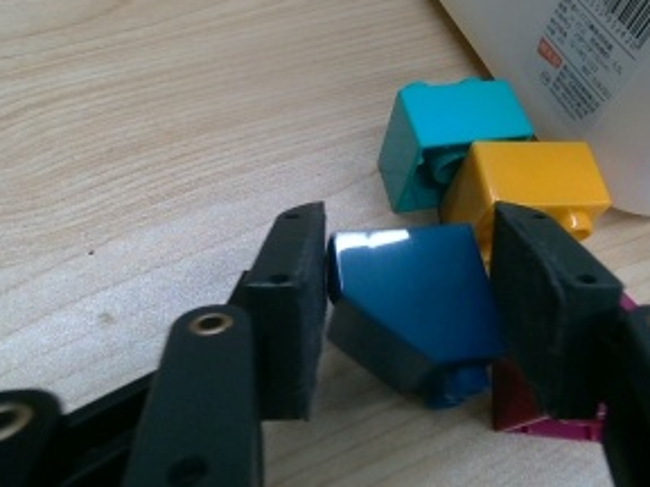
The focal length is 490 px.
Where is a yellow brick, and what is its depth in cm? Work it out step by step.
Location: (531, 183)
Edges: (440, 218), (598, 170)
Apparent size = √((598 - 440)² + (218 - 170)²) = 165 px
Physical size ≈ 4.2 cm
Distance from the camera = focal length × physical size / apparent size = 490 × 4.2 / 165 = 12.5 cm
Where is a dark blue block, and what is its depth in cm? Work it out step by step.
Location: (414, 310)
Edges: (408, 227), (422, 400)
Apparent size = √((422 - 408)² + (400 - 227)²) = 174 px
Physical size ≈ 3.3 cm
Distance from the camera = focal length × physical size / apparent size = 490 × 3.3 / 174 = 9.3 cm
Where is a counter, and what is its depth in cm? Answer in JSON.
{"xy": [89, 116], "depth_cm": 14.4}
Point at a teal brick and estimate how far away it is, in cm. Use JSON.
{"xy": [452, 131], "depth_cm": 12.0}
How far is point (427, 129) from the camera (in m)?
0.120
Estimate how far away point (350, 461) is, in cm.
10.9
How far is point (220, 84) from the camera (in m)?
0.157
